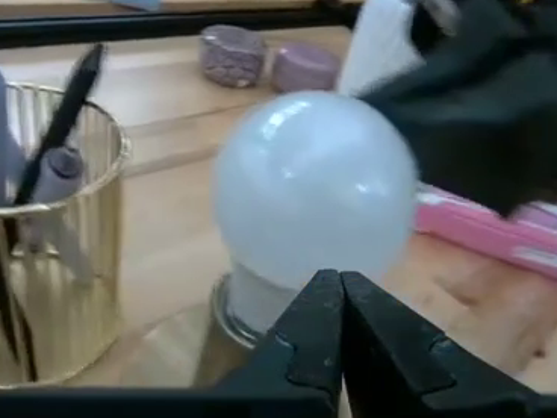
Query: What distance separates the surface at (133, 129) from the camera?
1: 72.1 cm 2: 9.6 cm 3: 36.8 cm 4: 18.8 cm
Result: 3
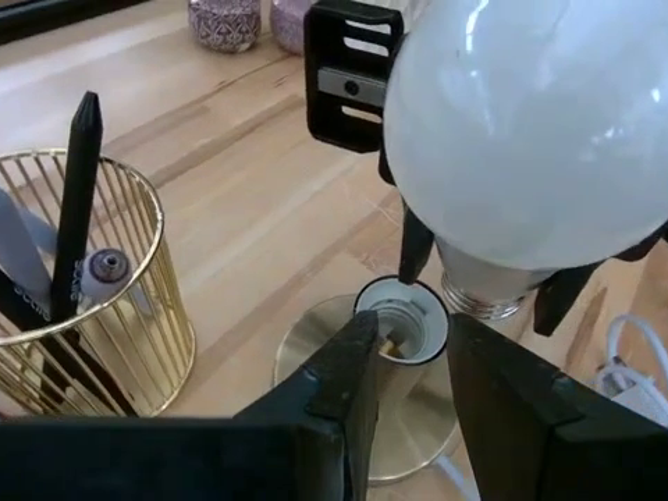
Query: What distance separates the surface at (464, 169) from the camera?
1: 7.7 cm 2: 3.8 cm
Result: 1
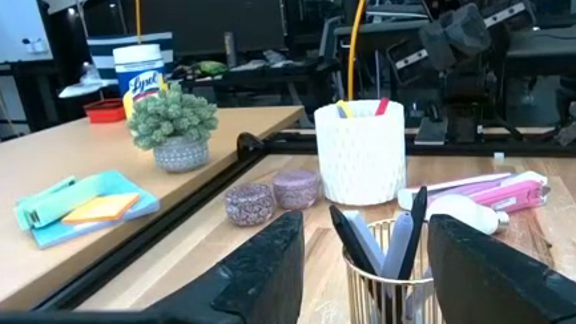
Query: What distance separates the surface at (23, 94) from the camera?
1: 389.0 cm 2: 215.7 cm
Result: 1
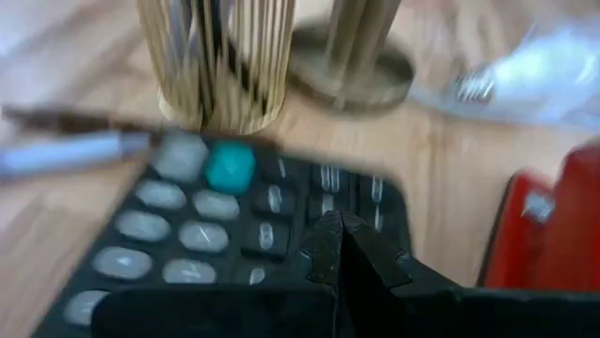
Query: What distance separates the surface at (125, 21) from the camera?
1: 22.5 cm 2: 12.0 cm 3: 3.4 cm 4: 6.4 cm
Result: 1
